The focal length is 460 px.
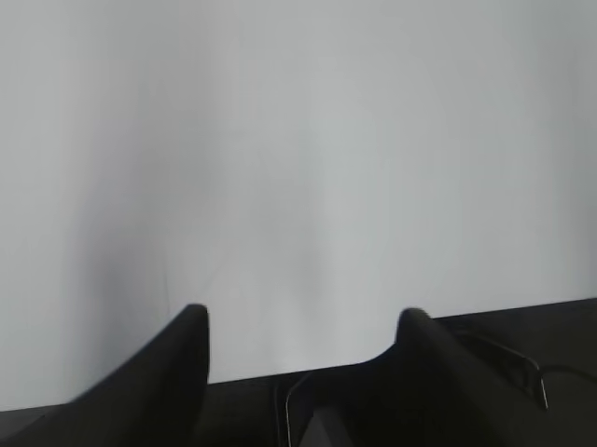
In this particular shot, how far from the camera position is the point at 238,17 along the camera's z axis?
1.181 feet

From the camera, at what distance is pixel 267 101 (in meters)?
0.35

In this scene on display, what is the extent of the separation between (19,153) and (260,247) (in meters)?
0.19

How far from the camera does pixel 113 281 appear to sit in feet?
1.06

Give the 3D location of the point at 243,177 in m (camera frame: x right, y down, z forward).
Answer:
(-0.041, -0.023, 0.341)

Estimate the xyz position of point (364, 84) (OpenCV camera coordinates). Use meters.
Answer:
(0.051, -0.097, 0.358)

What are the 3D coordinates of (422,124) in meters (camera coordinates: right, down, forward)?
(0.095, -0.065, 0.355)

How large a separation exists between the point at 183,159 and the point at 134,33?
4.18 inches

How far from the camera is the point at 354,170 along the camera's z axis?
1.136 feet

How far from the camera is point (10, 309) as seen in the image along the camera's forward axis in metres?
0.32

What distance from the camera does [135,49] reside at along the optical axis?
0.35m

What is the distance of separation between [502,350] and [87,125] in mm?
342

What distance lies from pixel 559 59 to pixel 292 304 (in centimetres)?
28.8

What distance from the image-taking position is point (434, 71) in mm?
363

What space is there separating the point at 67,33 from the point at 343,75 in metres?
0.21

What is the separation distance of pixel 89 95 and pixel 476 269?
314 mm

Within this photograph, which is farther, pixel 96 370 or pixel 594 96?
pixel 594 96

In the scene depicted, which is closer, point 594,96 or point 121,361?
point 121,361

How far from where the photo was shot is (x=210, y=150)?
342 mm

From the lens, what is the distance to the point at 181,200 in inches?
13.18
